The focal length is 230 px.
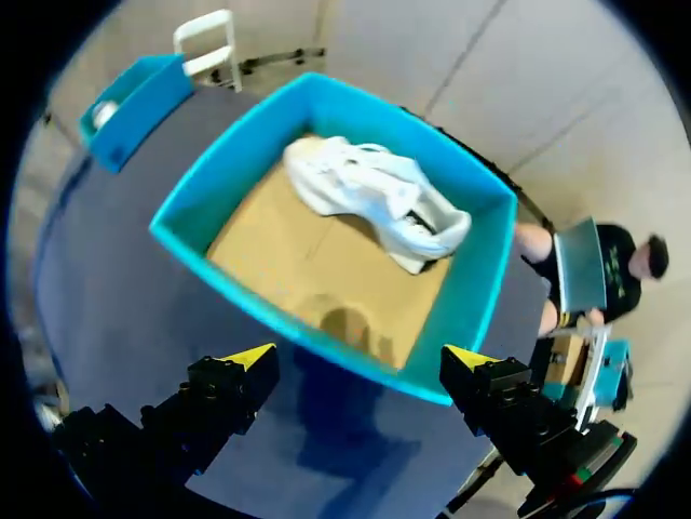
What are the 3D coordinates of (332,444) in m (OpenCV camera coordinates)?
(-0.045, 0.282, 0.276)

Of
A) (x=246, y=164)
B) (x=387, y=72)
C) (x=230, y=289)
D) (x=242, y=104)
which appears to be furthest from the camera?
(x=387, y=72)

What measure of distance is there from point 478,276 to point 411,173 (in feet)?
0.532

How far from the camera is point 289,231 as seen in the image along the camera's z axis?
0.328m

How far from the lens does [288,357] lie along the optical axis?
0.296 meters

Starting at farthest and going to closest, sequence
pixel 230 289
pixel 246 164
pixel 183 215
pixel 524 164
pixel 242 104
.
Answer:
pixel 524 164 > pixel 242 104 > pixel 246 164 > pixel 183 215 > pixel 230 289

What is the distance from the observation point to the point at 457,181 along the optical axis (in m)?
0.315

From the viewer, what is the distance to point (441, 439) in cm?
31.0

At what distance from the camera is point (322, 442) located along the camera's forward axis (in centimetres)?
27.4

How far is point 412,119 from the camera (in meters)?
0.258

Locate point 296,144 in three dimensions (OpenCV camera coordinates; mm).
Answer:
(-94, -178, 290)

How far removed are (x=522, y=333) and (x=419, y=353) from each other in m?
0.286

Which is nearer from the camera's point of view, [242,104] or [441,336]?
[441,336]

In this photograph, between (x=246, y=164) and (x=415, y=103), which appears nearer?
(x=246, y=164)

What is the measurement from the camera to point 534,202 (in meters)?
1.500

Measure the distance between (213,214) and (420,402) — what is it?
0.431 metres

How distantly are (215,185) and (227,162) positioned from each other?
3.3 centimetres

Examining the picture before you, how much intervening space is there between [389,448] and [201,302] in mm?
385

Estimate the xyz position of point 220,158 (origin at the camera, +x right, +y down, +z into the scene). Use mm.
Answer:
(-167, -129, 213)

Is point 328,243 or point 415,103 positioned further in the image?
point 415,103

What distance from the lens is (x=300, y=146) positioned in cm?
28.9

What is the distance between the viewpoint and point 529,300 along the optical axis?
0.416 metres

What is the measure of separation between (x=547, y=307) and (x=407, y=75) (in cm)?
154.0
